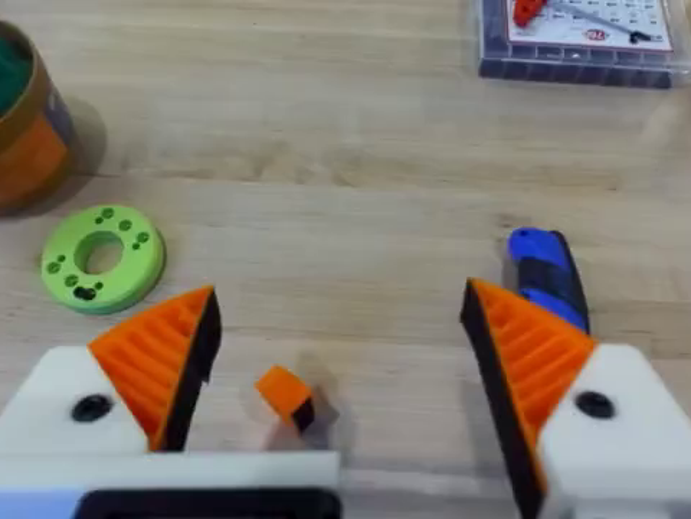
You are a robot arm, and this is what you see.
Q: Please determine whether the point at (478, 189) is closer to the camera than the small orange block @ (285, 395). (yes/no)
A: No.
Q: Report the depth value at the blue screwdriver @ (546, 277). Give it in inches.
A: About 15.2 in.
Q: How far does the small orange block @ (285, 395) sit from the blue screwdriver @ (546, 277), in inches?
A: About 8.1 in apart.
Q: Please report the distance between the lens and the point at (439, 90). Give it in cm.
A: Close to 50.0 cm.
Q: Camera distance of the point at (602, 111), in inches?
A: The camera is 19.4 in from the point at (602, 111).
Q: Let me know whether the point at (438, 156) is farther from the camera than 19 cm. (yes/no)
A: Yes.
